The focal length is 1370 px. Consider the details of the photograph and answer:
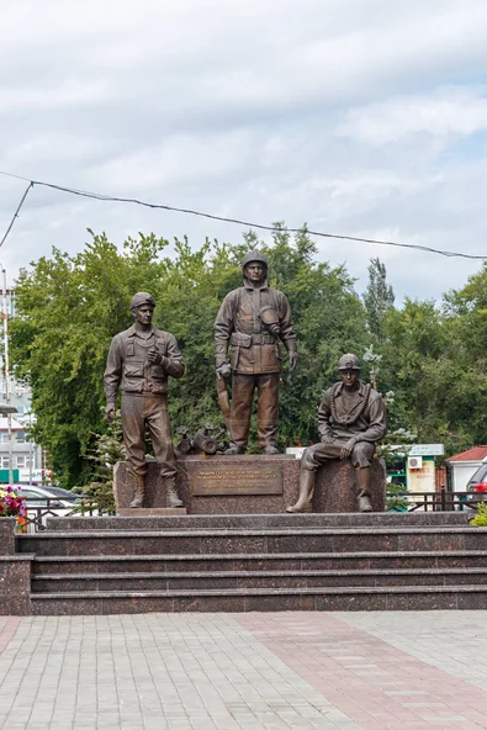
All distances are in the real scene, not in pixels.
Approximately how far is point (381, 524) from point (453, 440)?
4173 cm

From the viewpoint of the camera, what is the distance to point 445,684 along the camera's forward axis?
8484mm

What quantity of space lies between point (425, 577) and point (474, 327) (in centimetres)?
4738

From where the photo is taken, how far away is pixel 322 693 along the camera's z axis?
827 centimetres

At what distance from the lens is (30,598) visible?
13.0 meters

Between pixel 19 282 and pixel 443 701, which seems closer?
pixel 443 701

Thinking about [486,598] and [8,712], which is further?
[486,598]

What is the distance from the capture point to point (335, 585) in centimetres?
1327

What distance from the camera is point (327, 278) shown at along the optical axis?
41.2 meters

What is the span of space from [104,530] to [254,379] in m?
2.59

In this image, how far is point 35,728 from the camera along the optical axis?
729 centimetres

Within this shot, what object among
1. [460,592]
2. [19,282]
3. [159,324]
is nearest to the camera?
[460,592]

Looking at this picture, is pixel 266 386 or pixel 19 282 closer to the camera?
pixel 266 386

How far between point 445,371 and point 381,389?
12511mm

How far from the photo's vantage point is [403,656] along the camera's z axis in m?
9.74

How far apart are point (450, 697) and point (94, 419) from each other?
1464 inches

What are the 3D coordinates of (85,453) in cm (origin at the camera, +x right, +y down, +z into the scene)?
(-491, 274, 4250)

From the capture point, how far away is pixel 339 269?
41592mm

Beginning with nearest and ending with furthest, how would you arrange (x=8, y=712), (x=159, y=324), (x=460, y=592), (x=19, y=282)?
(x=8, y=712), (x=460, y=592), (x=159, y=324), (x=19, y=282)

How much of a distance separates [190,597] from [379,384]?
97.0 feet

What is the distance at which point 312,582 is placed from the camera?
43.4 feet

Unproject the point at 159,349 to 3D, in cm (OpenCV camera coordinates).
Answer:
(-90, -16, 1459)

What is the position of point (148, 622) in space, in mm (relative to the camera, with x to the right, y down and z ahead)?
(-854, 2313, 12289)
